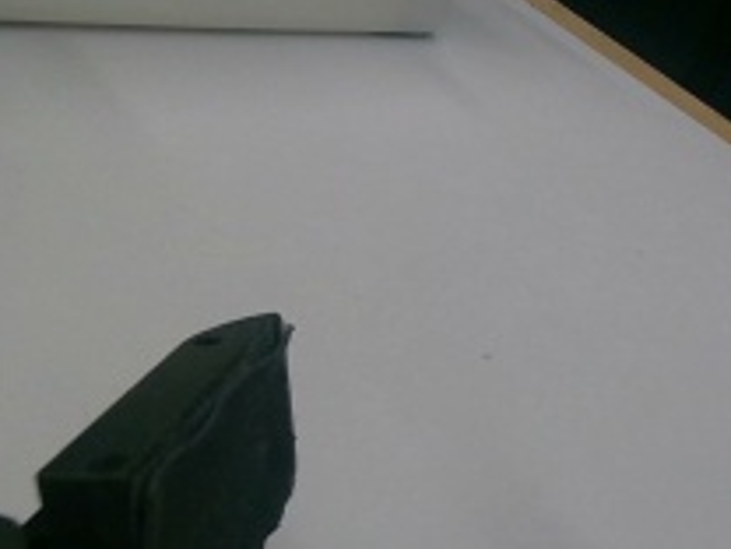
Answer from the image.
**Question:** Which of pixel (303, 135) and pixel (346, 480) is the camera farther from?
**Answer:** pixel (303, 135)

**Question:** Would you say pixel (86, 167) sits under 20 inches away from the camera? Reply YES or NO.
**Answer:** YES

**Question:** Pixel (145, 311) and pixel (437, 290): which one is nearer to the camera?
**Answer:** pixel (145, 311)

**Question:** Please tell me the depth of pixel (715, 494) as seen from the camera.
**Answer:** 8.7 inches

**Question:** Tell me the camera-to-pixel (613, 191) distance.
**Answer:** 14.2 inches

